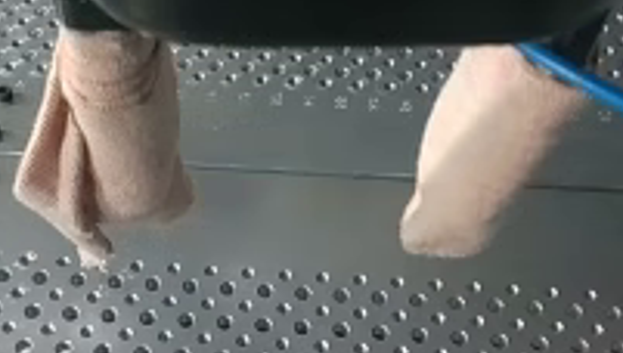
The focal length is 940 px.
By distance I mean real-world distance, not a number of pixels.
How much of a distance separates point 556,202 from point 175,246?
21.6 cm

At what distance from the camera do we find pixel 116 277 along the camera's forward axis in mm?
497

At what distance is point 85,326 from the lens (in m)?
0.480

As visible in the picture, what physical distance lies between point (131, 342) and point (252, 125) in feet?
0.506

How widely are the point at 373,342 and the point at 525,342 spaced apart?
77 millimetres

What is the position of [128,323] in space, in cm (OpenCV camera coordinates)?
(-9.4, 7.6, 48.2)

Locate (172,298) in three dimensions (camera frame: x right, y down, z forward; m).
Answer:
(-0.073, 0.064, 0.494)

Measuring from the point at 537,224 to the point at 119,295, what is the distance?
233mm

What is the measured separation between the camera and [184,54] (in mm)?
594

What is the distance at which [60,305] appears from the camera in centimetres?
48.6

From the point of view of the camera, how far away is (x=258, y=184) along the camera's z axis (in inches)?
21.16

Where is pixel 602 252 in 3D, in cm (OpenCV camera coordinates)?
(15.7, 4.1, 52.5)

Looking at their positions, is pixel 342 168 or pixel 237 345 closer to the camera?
pixel 237 345

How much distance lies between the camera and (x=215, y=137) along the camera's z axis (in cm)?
55.6

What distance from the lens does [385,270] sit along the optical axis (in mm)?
510

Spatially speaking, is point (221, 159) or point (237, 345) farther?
point (221, 159)

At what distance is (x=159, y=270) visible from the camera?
0.501 metres

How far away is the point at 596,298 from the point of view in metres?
0.508

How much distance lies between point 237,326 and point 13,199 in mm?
148

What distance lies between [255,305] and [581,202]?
195 mm
